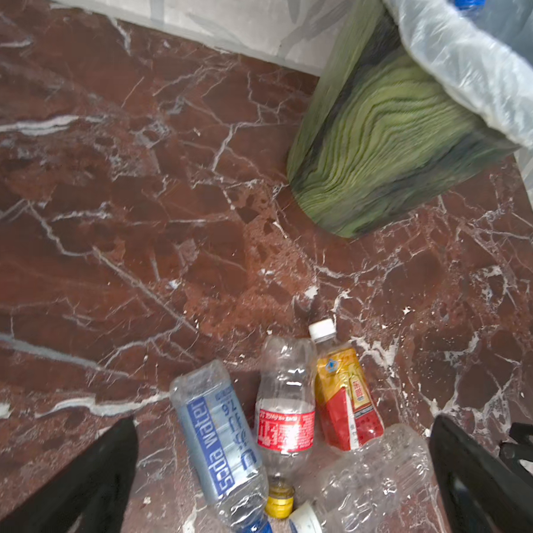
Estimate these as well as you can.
**Could you tell me how long the red label at (286, 431) is in the real world? Use cm.**
5.4 cm

**What's the z-distance of the blue-capped bottle at (218, 434) from the camera? Use cm.**
26.3 cm

**What's the straight distance from the red label at (286, 431) over to the blue-capped bottle at (218, 434)? Use cm.**
6.4 cm

